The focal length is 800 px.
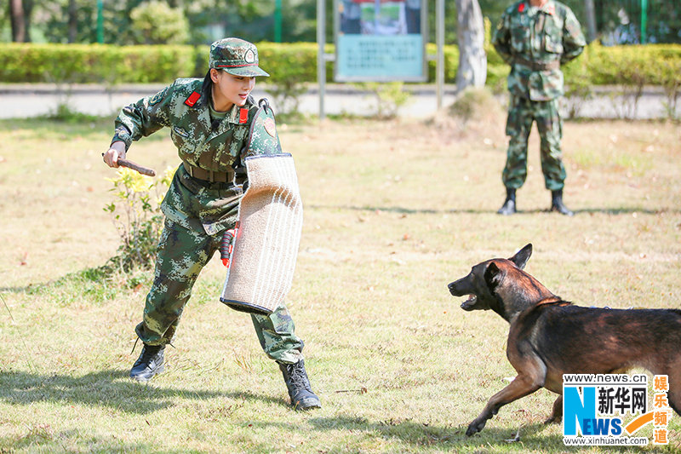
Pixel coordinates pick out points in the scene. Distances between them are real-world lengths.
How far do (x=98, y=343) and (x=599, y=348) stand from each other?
321 centimetres

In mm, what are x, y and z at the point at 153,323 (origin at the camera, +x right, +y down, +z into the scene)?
(-1021, 526, 4352)

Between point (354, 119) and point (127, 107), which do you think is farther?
point (354, 119)

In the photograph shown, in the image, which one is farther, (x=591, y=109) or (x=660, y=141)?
(x=591, y=109)

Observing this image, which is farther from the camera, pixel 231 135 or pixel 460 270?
pixel 460 270

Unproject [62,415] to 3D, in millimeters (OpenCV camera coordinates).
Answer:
(-1410, 954, 4039)

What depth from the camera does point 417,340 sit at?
5203 millimetres

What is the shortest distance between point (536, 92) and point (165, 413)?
5982 millimetres

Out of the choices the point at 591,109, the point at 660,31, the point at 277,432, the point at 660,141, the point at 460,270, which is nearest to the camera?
the point at 277,432

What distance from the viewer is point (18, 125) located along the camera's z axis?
14633 mm

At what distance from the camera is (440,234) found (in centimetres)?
807

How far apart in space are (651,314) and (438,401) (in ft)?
4.26

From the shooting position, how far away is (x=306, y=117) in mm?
15602

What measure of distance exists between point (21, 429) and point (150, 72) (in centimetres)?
2158

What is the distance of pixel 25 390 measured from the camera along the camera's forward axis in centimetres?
438

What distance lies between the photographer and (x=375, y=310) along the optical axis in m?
5.82

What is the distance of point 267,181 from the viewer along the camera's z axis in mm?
3656

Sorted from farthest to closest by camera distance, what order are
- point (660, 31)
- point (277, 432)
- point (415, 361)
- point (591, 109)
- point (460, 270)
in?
point (660, 31)
point (591, 109)
point (460, 270)
point (415, 361)
point (277, 432)

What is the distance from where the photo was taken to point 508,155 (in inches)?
351

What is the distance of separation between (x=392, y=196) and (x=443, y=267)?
3.24m

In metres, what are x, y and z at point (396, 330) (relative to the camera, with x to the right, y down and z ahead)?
(0.38, 0.70, 5.39)

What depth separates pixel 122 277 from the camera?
620 centimetres

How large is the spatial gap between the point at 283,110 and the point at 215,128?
40.3ft
